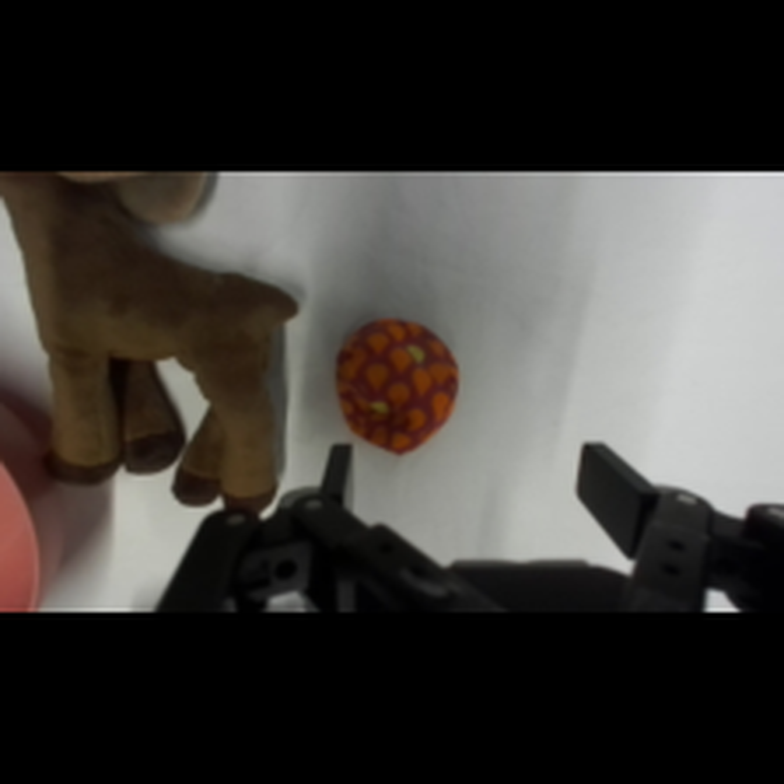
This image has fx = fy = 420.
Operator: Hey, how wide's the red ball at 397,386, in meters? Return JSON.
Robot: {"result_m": 0.06}
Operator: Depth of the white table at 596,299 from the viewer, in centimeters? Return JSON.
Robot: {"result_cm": 25}
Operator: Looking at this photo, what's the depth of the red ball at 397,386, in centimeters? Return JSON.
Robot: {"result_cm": 20}
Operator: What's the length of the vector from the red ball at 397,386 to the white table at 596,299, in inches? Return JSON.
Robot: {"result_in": 6}
